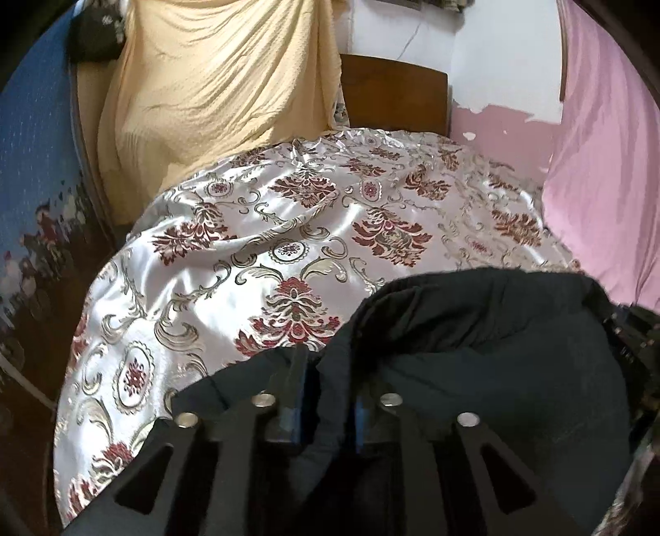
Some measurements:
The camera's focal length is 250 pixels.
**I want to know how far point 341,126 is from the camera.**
1.201 m.

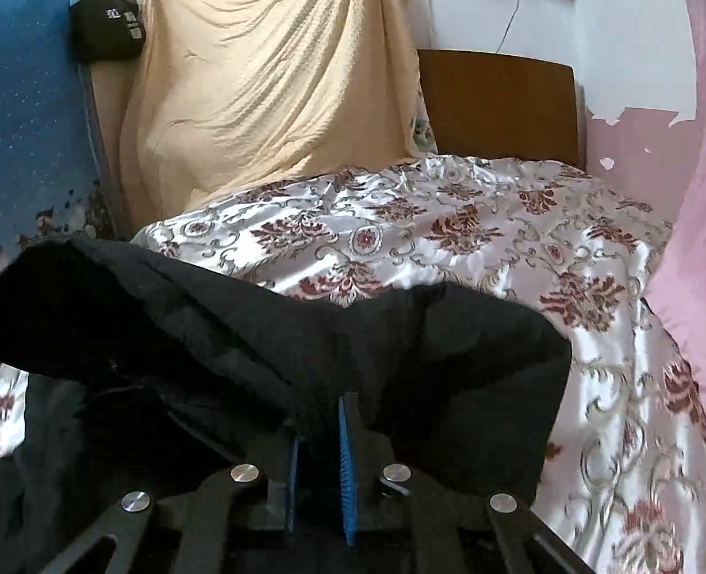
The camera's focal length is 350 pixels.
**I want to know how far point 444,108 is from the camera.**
1.334 m.

